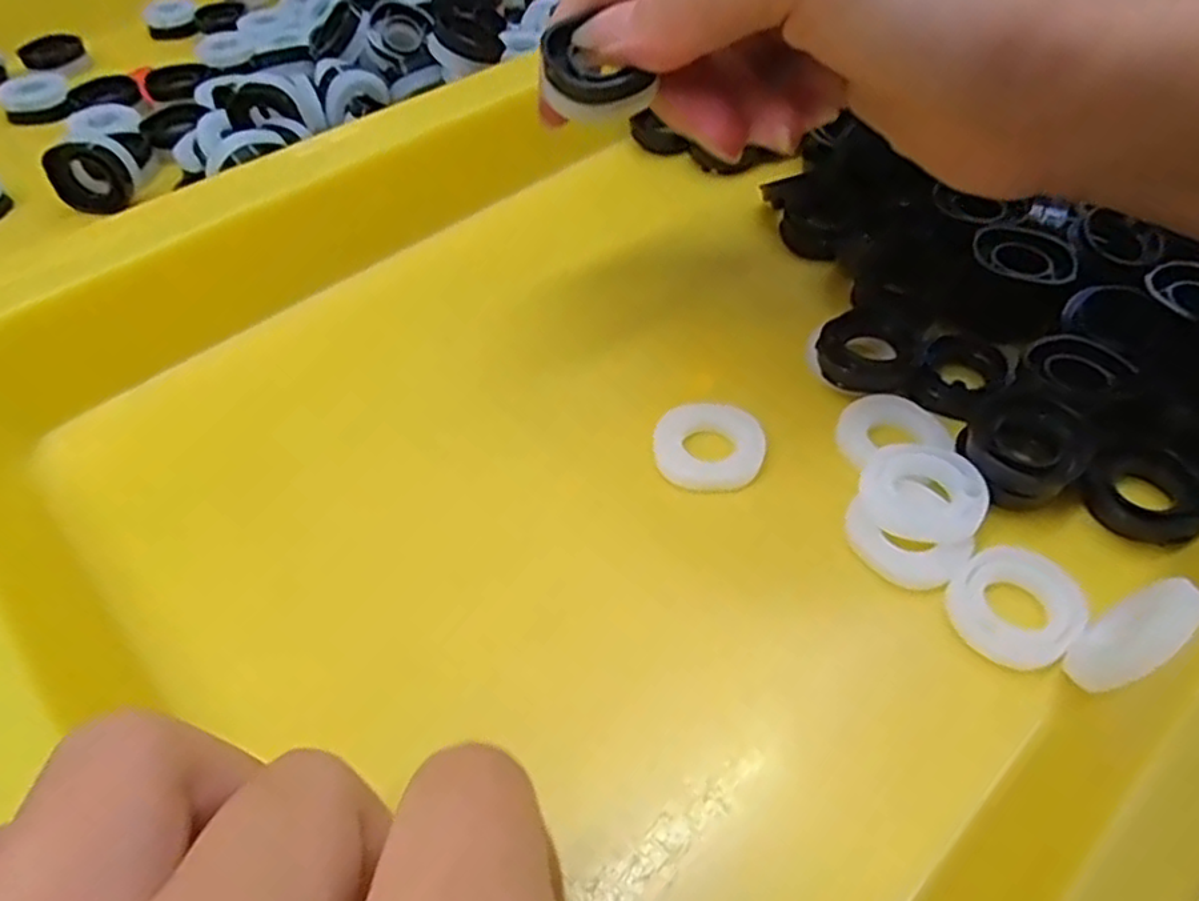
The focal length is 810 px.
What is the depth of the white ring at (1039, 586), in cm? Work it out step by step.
Edge pixels: (965, 564), (1067, 649)
True span ≈ 2.7 cm
Apparent span = √((1067 - 965)² + (649 - 564)²) = 133 px
Distance = focal length · true span / apparent span = 810 · 2.7 / 133 = 16.4 cm
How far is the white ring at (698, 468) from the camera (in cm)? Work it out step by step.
Edge pixels: (652, 447), (767, 447)
True span ≈ 2.8 cm
Apparent span = 767 - 652 = 115 px
Distance = focal length · true span / apparent span = 810 · 2.8 / 115 = 19.7 cm
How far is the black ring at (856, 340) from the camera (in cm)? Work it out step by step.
Edge pixels: (815, 350), (920, 350)
True span ≈ 2.7 cm
Apparent span = 920 - 815 = 105 px
Distance = focal length · true span / apparent span = 810 · 2.7 / 105 = 20.8 cm
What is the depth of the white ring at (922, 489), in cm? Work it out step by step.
Edge pixels: (856, 497), (989, 497)
True span ≈ 3.0 cm
Apparent span = 989 - 856 = 133 px
Distance = focal length · true span / apparent span = 810 · 3.0 / 133 = 18.3 cm
